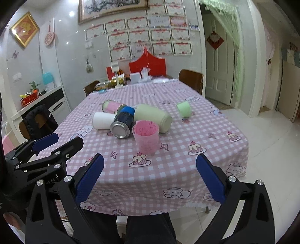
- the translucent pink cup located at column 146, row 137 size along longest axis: 4in
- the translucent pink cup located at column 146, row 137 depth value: 10in
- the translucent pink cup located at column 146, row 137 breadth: 2in
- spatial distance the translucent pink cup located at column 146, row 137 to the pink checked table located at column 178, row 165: 4in
